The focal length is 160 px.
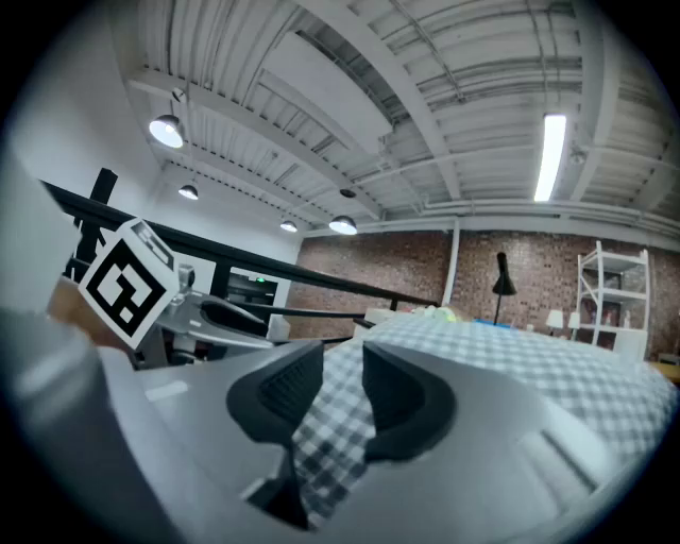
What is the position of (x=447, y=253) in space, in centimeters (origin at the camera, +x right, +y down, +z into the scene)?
(188.1, -19.2, 259.0)

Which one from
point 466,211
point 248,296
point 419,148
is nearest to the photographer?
point 419,148

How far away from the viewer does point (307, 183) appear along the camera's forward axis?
11.584ft

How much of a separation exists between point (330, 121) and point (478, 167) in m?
2.120

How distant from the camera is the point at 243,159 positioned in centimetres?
294.2

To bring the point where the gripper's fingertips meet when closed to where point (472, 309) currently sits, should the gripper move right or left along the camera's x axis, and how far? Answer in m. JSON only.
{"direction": "right", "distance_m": 2.030}

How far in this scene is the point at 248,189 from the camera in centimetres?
438.6

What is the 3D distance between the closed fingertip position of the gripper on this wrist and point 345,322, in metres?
4.027

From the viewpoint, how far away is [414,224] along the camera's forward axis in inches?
124.05

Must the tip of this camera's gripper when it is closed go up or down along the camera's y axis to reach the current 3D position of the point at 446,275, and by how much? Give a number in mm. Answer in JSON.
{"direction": "down", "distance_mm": 151}

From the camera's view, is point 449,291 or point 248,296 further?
point 248,296

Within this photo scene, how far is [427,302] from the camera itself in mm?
2160

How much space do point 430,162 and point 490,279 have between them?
195.8 centimetres

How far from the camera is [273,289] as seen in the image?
5.952 metres

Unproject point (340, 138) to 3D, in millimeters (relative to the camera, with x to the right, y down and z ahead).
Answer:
(-36, -1583, 1720)

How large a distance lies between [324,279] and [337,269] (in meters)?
3.711

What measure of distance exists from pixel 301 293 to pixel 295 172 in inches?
156.51

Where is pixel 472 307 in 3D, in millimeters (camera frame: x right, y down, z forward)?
(2025, 686, 2076)

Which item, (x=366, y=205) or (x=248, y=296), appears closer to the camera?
(x=366, y=205)

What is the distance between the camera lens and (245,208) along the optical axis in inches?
186.90

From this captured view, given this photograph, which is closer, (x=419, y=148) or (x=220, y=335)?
(x=220, y=335)

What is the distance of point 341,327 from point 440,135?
165.44 inches

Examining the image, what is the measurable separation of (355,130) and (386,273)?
2.695 m

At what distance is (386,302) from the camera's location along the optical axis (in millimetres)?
3253

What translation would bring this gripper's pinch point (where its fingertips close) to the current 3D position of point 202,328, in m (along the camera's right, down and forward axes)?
(-0.127, 0.009, 0.011)

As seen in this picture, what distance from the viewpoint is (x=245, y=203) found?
4725 millimetres

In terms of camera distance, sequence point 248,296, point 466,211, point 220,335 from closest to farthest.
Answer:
point 220,335 → point 466,211 → point 248,296
